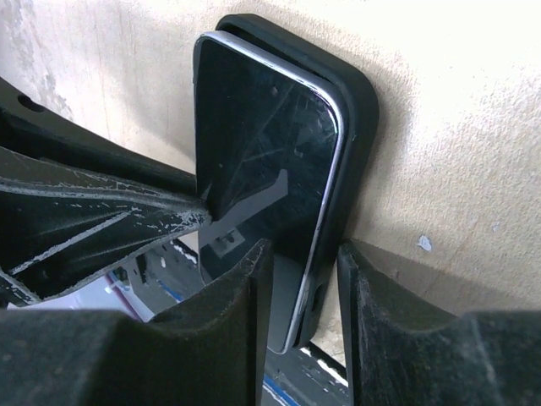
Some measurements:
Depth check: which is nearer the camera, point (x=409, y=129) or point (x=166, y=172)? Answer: point (x=409, y=129)
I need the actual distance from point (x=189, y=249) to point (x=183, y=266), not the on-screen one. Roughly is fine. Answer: 2 centimeters
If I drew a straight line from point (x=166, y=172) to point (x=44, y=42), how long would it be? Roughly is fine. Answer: 23 centimeters
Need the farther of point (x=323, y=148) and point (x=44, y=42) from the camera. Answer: point (x=44, y=42)
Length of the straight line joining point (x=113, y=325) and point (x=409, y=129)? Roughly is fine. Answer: 10 centimeters
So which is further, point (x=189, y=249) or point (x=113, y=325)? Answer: point (x=189, y=249)
